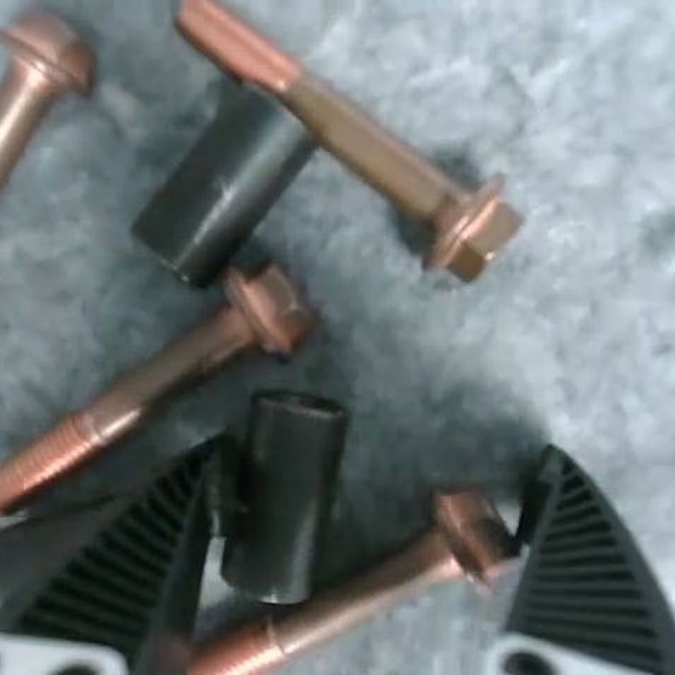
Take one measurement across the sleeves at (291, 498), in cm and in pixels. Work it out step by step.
Real size ≈ 1.7 cm
Opposite edges: (239, 486), (332, 508)
Apparent size = sqrt((332 - 239)^2 + (508 - 486)^2) = 96 px
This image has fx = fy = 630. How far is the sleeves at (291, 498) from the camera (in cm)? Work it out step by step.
Depth = focal length * real size / apparent size = 630 * 1.7 / 96 = 11.2 cm
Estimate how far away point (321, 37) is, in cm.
12.2
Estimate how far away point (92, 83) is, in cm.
12.8
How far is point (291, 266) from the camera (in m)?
0.126
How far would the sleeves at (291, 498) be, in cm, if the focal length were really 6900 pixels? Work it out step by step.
Depth = focal length * real size / apparent size = 6900 * 1.7 / 96 = 122.2 cm
